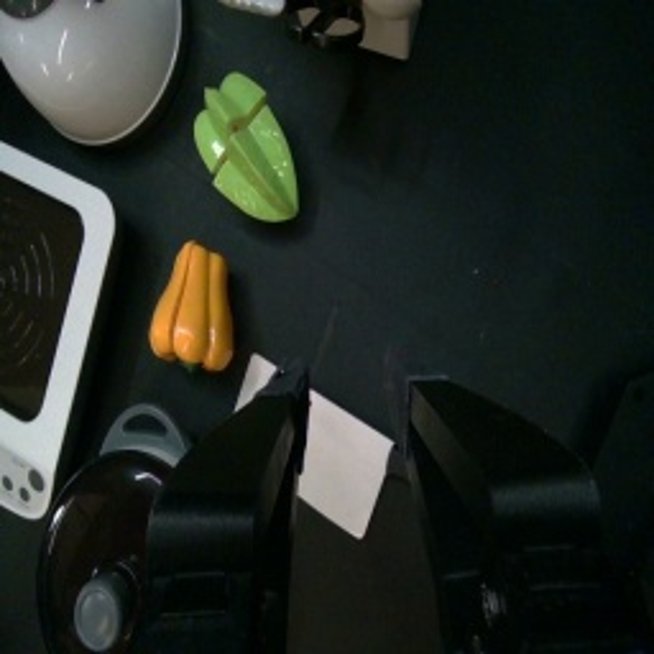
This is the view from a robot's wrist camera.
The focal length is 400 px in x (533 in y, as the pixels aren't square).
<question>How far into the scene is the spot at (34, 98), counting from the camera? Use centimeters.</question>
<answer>25.5 centimeters</answer>
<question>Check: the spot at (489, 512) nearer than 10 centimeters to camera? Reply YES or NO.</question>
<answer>YES</answer>
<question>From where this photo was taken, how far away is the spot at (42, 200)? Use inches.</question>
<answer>10.3 inches</answer>
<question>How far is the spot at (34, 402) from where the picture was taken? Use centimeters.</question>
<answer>25.7 centimeters</answer>
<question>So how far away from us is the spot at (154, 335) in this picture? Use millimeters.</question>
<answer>230 millimeters</answer>
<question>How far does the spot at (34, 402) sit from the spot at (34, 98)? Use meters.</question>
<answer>0.147 meters</answer>
